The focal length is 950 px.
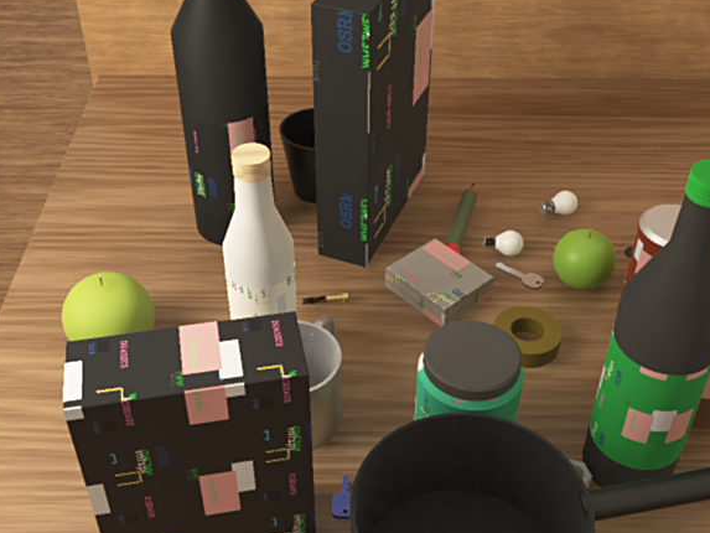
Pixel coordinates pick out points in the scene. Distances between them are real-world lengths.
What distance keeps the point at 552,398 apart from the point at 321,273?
0.274 m

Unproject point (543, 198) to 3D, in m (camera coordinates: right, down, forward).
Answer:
(0.216, -0.078, 1.090)

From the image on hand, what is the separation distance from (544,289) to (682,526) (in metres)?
0.289

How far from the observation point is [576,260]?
93.8 centimetres

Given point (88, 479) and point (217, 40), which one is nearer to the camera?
point (88, 479)

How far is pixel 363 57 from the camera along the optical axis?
2.750ft

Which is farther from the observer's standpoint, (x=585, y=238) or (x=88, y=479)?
(x=585, y=238)

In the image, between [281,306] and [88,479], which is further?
[281,306]

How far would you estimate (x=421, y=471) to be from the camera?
75.9cm

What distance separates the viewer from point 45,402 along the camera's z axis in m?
0.858

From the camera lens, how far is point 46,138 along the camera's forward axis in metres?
2.598

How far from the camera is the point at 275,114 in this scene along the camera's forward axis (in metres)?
1.224

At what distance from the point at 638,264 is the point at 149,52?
2.393 feet

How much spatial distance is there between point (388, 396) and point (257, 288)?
163mm

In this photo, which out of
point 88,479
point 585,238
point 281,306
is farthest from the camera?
point 585,238

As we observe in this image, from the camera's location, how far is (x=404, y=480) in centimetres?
75.5

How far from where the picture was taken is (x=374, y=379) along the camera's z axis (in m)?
0.879

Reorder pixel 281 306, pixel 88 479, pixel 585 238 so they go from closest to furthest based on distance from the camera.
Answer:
1. pixel 88 479
2. pixel 281 306
3. pixel 585 238

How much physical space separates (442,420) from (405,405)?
0.430 ft

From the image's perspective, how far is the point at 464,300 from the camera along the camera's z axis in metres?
0.929

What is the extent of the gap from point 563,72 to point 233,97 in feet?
1.850

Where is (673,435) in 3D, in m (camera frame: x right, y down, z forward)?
(0.245, 0.130, 0.729)

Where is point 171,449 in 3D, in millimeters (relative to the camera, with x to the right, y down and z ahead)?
(-122, 121, 632)
